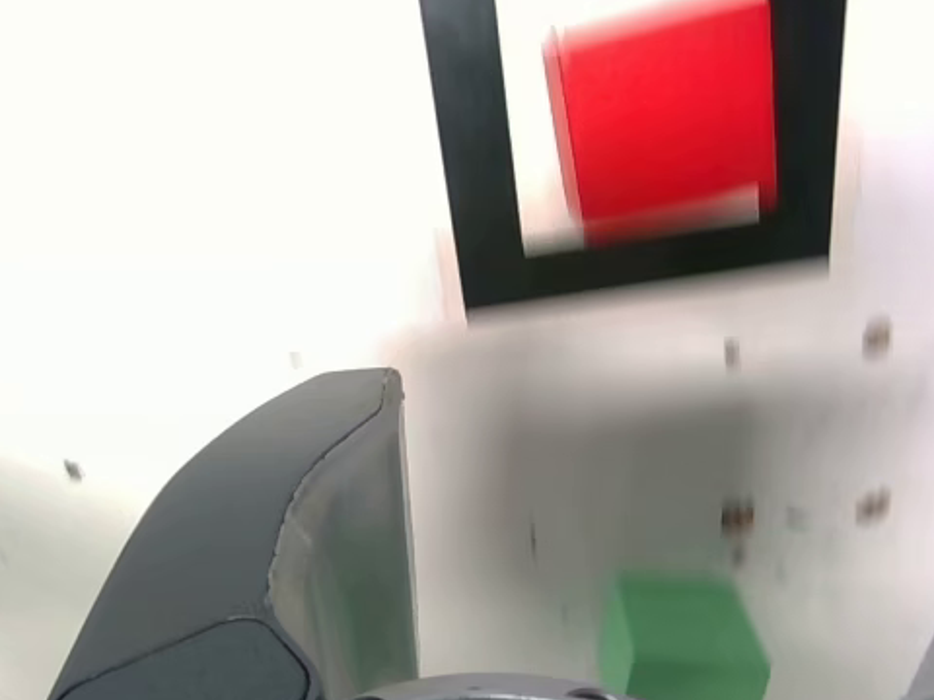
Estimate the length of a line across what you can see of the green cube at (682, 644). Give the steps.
Real size ≈ 5.1 cm
Opposite edges: (601, 633), (765, 656)
Size in the image = √((765 − 601)² + (656 − 633)²) = 166 px
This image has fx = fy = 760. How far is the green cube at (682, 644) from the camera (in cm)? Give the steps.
Distance = focal length × real size ÷ size in the image = 760 × 5.1 ÷ 166 = 23.3 cm
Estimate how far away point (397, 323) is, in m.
0.220
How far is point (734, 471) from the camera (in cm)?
23.1
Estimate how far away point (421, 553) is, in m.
0.256
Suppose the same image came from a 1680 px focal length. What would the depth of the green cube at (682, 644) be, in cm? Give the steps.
Distance = focal length × real size ÷ size in the image = 1680 × 5.1 ÷ 166 = 51.6 cm
